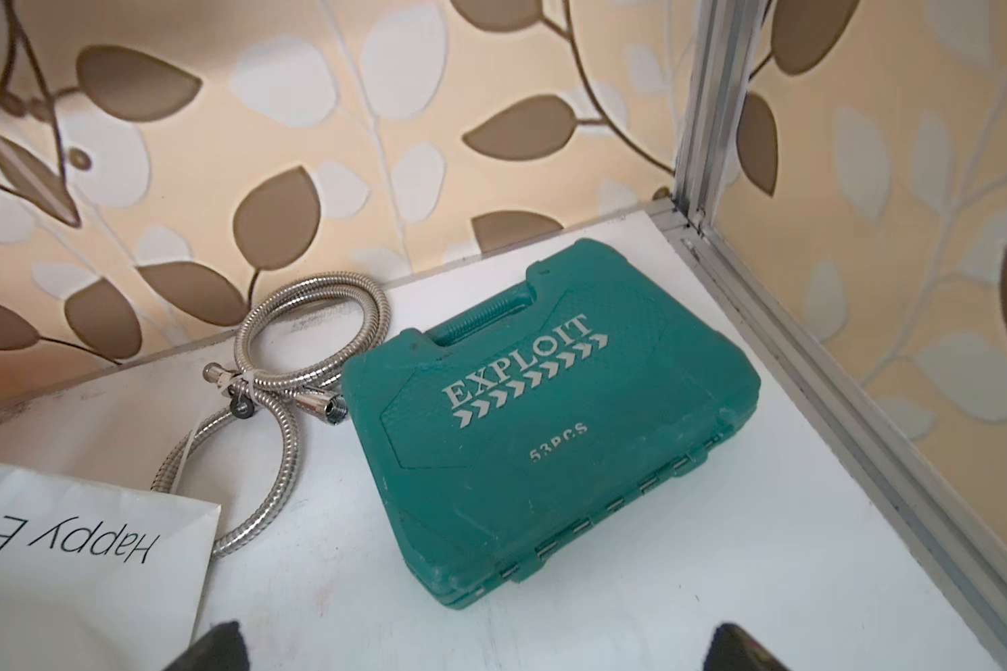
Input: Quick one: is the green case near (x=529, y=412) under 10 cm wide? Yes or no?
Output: no
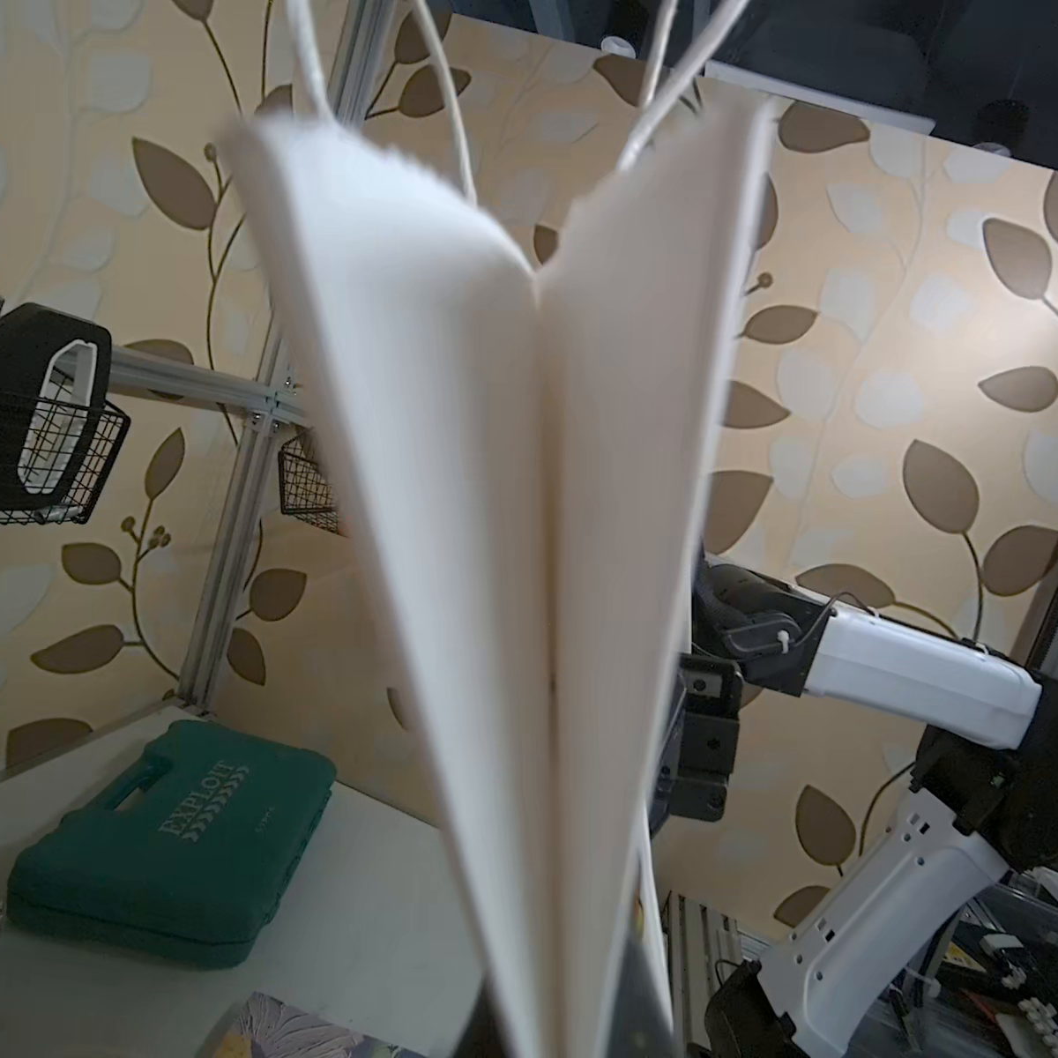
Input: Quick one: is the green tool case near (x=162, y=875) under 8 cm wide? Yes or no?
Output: no
